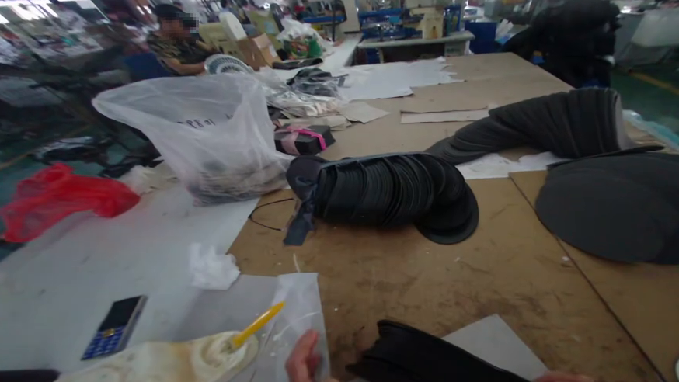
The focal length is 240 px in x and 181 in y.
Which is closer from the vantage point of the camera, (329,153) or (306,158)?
(306,158)

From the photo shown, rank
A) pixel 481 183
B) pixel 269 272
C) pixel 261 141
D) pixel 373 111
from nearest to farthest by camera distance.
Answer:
pixel 269 272
pixel 481 183
pixel 261 141
pixel 373 111

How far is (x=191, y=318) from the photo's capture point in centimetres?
49.0

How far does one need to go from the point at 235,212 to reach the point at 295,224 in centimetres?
24.7

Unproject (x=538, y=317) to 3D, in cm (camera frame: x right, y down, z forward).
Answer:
(32.2, 27.4, 30.3)

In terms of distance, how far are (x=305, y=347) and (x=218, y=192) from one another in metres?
0.616

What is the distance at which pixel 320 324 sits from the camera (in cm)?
40.3

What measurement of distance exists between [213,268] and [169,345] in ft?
0.531

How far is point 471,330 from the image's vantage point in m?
0.319

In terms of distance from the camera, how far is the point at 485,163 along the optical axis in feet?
2.188

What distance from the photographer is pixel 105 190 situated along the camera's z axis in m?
0.898

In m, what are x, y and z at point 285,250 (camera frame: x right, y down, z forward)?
(-0.115, 0.182, 0.575)

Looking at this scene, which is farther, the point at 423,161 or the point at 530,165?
the point at 530,165

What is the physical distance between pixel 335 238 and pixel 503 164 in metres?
0.557

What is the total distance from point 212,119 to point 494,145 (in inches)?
30.76

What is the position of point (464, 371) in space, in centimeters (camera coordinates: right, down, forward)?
(12.5, 24.5, 19.8)

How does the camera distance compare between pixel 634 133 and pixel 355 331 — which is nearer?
pixel 355 331

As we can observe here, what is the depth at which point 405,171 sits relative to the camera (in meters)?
0.517

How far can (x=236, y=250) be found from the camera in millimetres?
623

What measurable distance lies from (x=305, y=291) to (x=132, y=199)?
0.740 meters

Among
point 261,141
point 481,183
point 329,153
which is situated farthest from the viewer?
point 329,153

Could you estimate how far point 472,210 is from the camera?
0.487 metres

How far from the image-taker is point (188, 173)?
720mm
